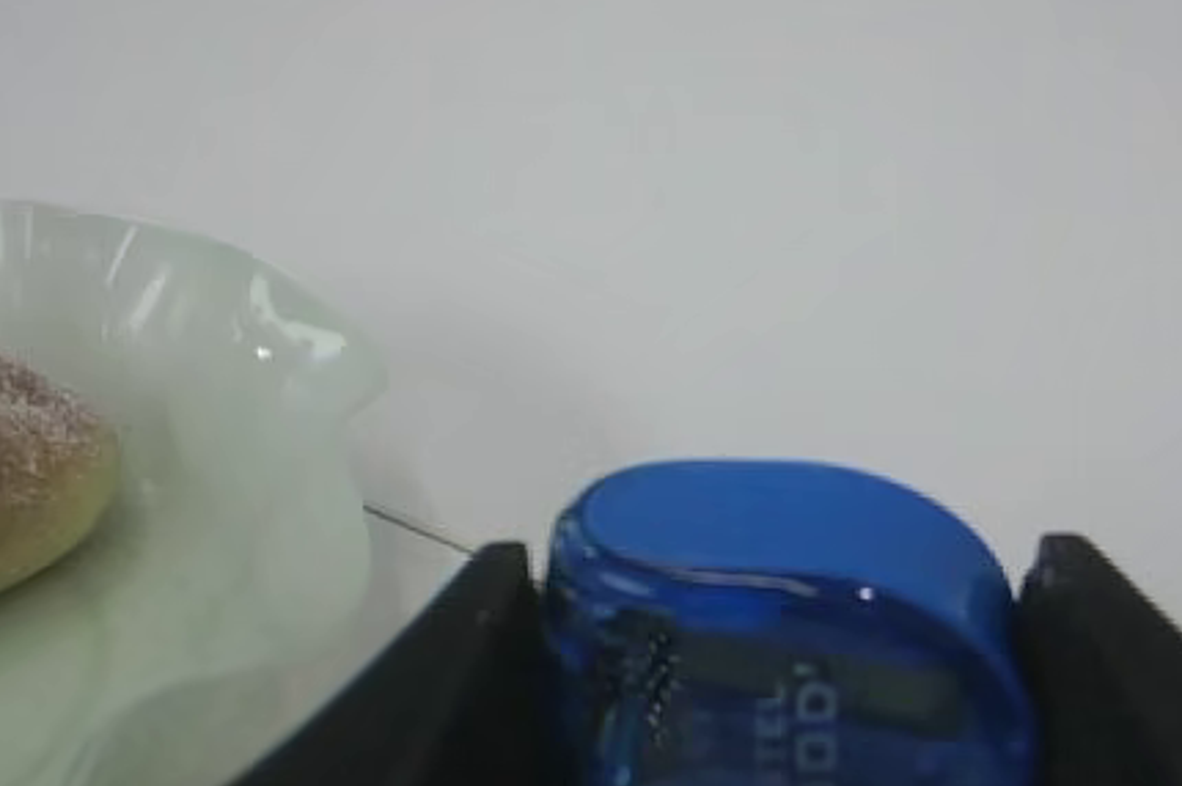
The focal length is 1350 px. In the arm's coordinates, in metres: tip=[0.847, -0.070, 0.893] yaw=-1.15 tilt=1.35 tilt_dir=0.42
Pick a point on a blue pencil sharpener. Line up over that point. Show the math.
Blue pencil sharpener: at (795, 710)
Spot straight below the gripper: (772, 576)
Error right in the image: about 0.001 m
Error up in the image: about -0.017 m
Image right, in the arm's axes = (cos(yaw), sin(yaw)) = (cos(-1.15), sin(-1.15)) = (0.408, -0.913)
Image up, in the arm's axes = (-sin(yaw), cos(yaw)) = (0.913, 0.408)
Move = error right * image right + error up * image up = 0.001 * (0.408, -0.913) + (-0.017) * (0.913, 0.408) = (-0.015, -0.008) m
Target = tip + move = (0.847, -0.070) + (-0.015, -0.008) = (0.832, -0.078) m
Distance to move = sqrt((-0.015)^2 + (-0.008)^2) = 0.017 m
Lined up already (within 0.02 m)? 0.017 < 0.02, so yes
